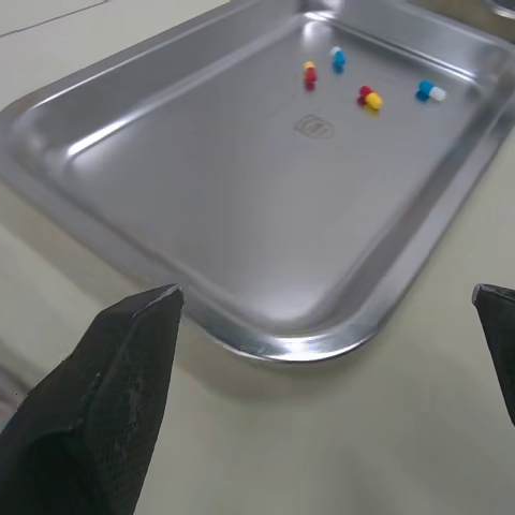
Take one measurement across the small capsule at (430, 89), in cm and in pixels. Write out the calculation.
Real size ≈ 1.9 cm
Edges: (420, 83), (443, 98)
Size in the image = √((443 − 420)² + (98 − 83)²) = 27 px
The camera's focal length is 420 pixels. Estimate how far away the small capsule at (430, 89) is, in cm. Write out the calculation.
Distance from the camera = focal length × real size / size in the image = 420 × 1.9 / 27 = 29.6 cm
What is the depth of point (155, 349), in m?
0.082
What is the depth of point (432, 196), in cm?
22.4
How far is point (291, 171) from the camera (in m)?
0.233
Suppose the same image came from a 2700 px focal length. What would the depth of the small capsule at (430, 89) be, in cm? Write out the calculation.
Distance from the camera = focal length × real size / size in the image = 2700 × 1.9 / 27 = 190.0 cm
